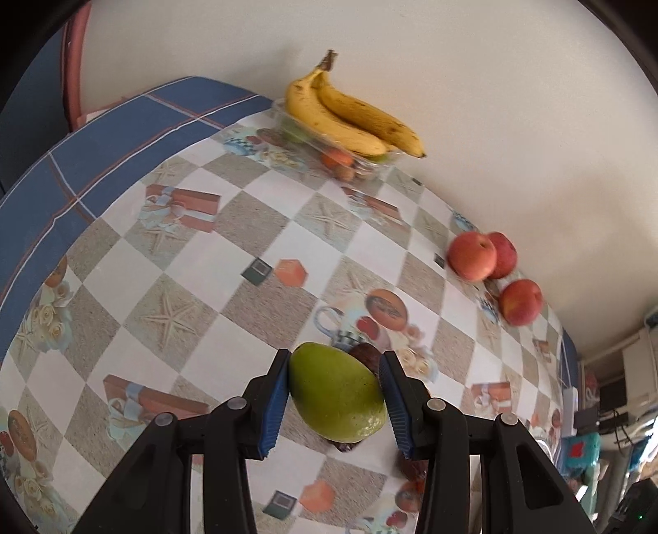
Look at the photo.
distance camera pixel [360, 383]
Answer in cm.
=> 9.3
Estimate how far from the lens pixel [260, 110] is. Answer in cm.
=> 33.6
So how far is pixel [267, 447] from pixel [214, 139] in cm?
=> 34.7
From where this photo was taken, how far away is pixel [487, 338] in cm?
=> 28.6
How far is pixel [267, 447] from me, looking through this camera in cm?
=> 6.3
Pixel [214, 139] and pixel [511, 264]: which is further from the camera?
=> pixel [511, 264]
